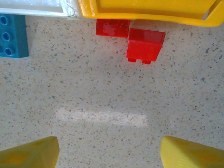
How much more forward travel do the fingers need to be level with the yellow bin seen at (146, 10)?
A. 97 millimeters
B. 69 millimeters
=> B.
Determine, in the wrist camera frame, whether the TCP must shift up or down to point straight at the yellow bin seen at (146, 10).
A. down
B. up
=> B.
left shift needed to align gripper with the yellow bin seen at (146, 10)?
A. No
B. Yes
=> A.
